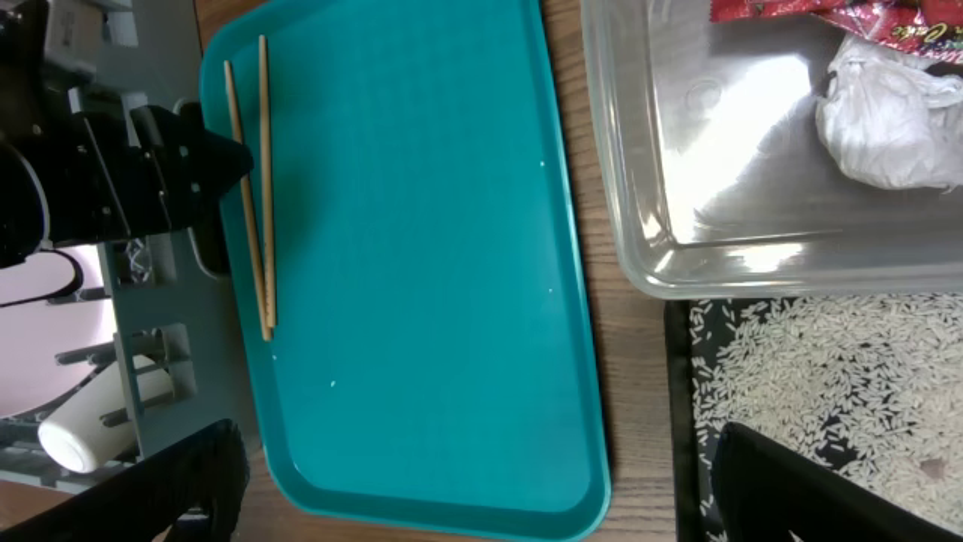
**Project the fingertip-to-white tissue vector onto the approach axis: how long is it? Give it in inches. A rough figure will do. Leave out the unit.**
6

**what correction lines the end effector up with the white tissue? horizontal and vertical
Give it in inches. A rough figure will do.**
7 right, 2 up

